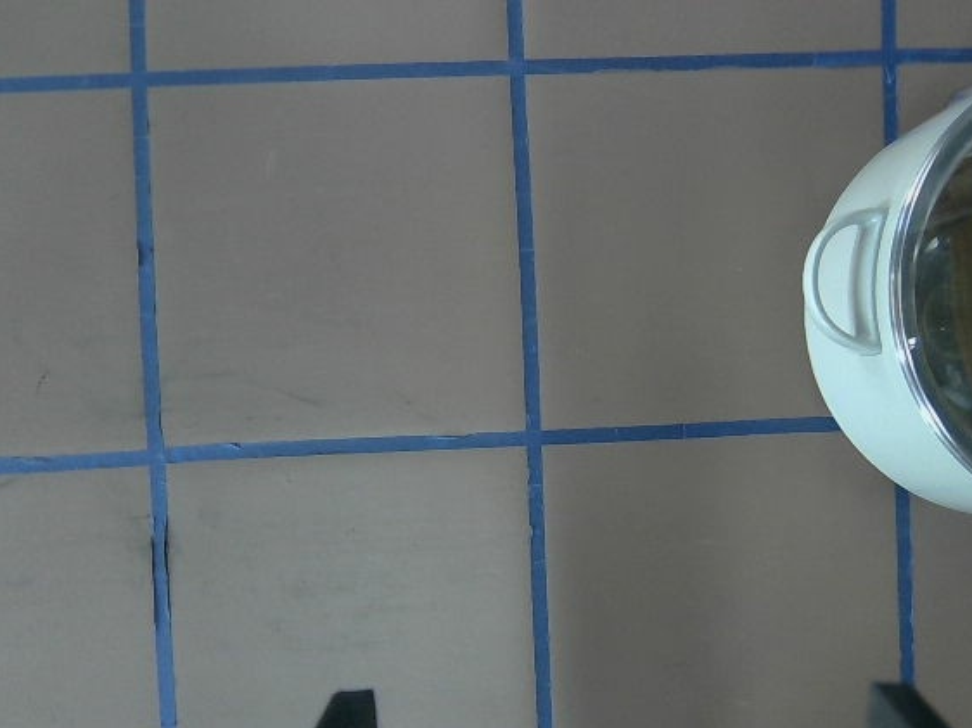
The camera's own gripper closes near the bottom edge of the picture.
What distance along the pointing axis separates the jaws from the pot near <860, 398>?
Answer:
About 0.282 meters
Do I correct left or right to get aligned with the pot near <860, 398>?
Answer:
Right
